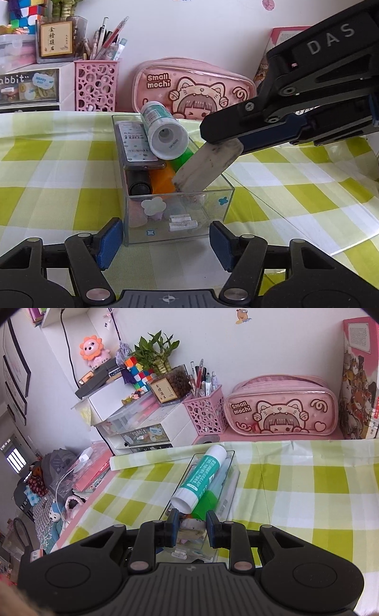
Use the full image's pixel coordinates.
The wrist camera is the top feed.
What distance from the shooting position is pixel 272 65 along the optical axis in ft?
0.268

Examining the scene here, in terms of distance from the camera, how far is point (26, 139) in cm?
26.2

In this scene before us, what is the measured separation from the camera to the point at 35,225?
14.5cm

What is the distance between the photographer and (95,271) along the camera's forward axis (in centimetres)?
6.5

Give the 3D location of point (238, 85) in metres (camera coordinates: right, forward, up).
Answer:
(0.089, 0.405, 0.125)

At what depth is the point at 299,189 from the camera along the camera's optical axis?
0.870ft

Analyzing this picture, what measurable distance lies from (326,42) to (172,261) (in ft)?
0.496

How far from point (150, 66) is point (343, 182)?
13.82 inches

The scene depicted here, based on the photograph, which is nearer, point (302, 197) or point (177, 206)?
point (177, 206)

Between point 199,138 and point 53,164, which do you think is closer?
point 53,164

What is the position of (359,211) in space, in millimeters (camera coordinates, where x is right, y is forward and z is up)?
(221, 235, -67)

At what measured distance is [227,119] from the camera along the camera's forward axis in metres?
0.124

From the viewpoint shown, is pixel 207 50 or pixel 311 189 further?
pixel 207 50

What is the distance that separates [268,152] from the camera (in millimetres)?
354

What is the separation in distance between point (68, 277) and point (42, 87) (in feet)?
0.813

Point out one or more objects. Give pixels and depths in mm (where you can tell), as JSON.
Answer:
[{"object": "grey flat case", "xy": [135, 145], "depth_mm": 186}, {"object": "pink pen holder", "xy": [97, 86], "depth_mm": 365}, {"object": "dirty white eraser", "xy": [206, 166], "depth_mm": 145}, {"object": "pink pencil case", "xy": [194, 86], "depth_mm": 380}, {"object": "clear plastic box", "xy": [218, 207]}]

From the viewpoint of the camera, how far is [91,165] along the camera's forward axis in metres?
0.240

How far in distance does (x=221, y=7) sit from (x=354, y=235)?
1.493 feet
